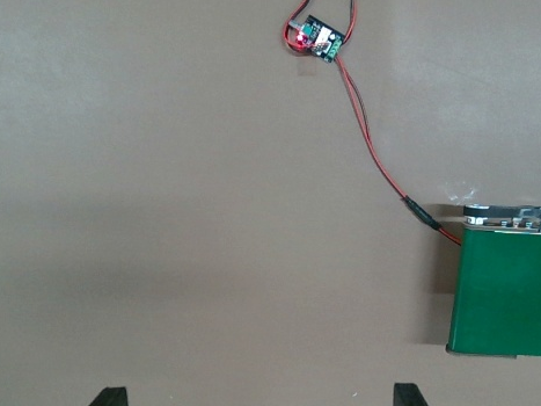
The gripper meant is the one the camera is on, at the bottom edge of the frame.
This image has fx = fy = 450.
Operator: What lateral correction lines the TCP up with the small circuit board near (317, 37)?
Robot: Right: 4 cm.
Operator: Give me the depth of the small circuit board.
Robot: 52 cm.
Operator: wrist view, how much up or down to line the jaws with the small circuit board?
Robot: Up: 25 cm.
